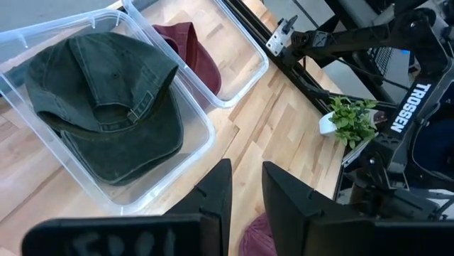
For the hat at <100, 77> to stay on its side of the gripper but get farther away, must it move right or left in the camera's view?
left
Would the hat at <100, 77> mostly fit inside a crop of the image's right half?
no
